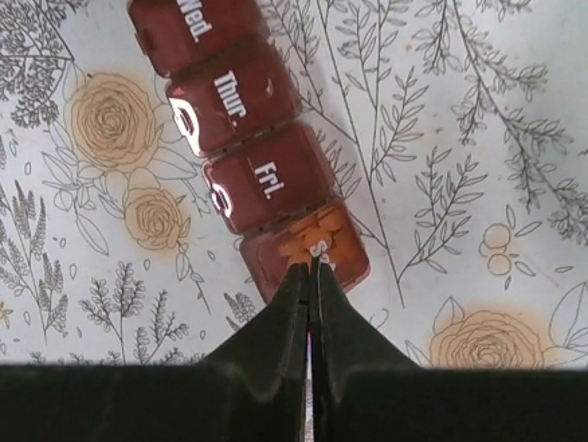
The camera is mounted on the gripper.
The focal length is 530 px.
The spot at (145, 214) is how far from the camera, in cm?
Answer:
21.8
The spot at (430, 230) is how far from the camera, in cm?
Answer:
18.9
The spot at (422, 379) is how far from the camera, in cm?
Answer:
3.4
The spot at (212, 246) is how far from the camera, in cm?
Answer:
21.4
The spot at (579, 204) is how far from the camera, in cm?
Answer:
17.4
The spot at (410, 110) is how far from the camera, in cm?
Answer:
18.1
